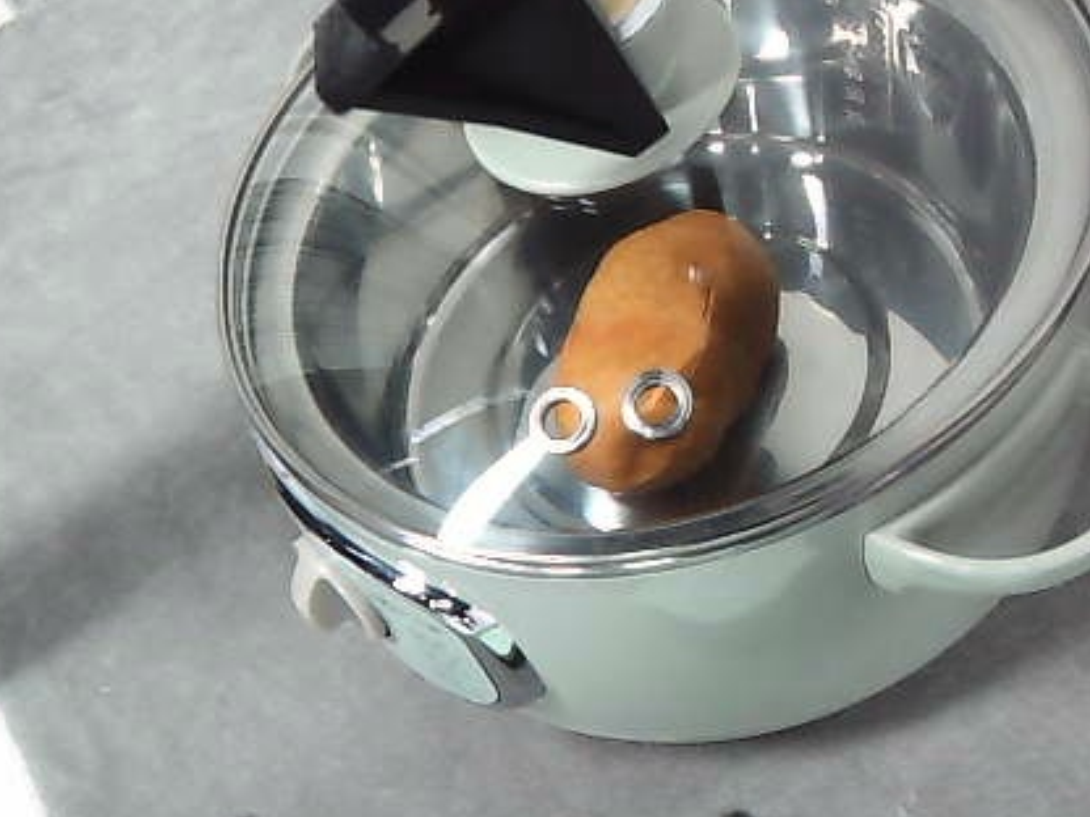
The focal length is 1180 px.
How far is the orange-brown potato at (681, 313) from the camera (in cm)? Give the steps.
Physical span ≈ 9.0 cm
Edges: (612, 492), (720, 213)
Span in the image = √((720 - 612)² + (492 - 213)²) = 299 px
Depth = focal length · physical span / span in the image = 1180 · 9.0 / 299 = 35.5 cm
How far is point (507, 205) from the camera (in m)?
0.430
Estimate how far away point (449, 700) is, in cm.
42.0
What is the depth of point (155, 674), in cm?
46.3
